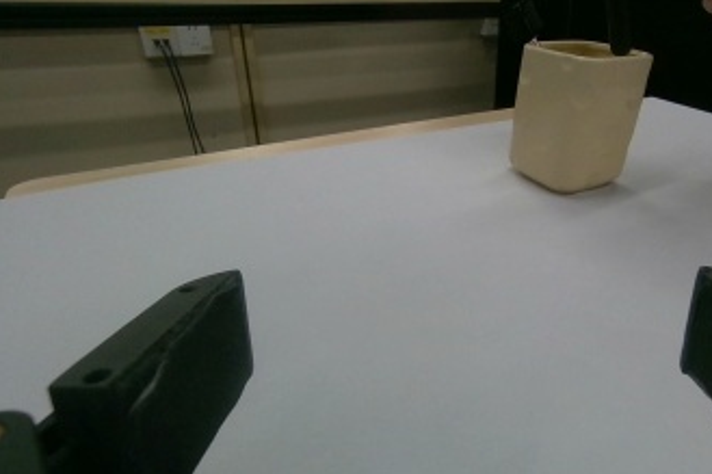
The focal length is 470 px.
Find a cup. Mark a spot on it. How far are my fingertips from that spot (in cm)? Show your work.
Where the fingertips would meet: at (460, 289), depth: about 11.4 cm
Cup: at (578, 113), depth: about 35.4 cm
Ahead = object depth - fingertip depth = 35.4 - 11.4 = 24.0 cm
Right of the fingertips: about 11.0 cm
Down from the fingertips: about -11.7 cm
Straight-line distance = sqrt(ahead^2 + right^2 + down^2) = sqrt(24.0^2 + 11.0^2 + (-11.7)^2) = 28.9 cm
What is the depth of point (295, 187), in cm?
39.0
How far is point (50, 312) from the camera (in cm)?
24.8
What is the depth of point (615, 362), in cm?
23.2
